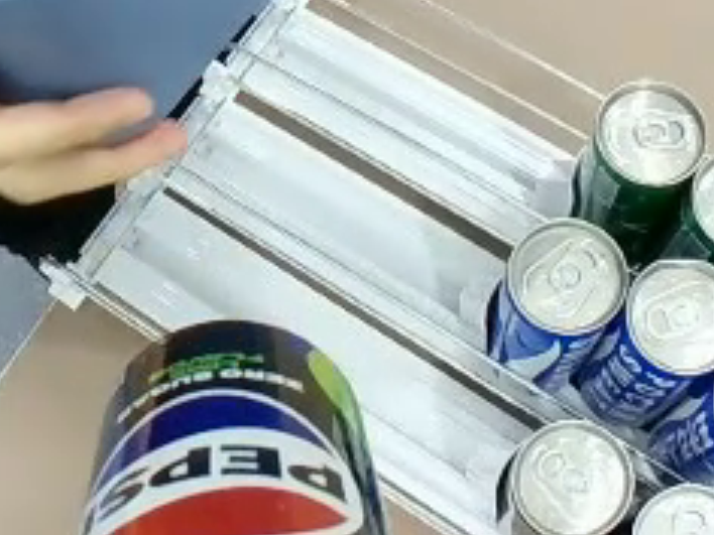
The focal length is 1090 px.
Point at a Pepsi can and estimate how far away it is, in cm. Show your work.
Position in the image: (555, 300)
Opposite edges: (505, 273), (605, 323)
Size in the image = sqrt((605 - 505)**2 + (323 - 273)**2) = 112 px
True size ~ 4.8 cm
Depth = focal length * true size / size in the image = 1090 * 4.8 / 112 = 46.7 cm
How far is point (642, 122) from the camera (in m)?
0.463
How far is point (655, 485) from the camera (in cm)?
52.3
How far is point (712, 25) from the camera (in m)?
0.624
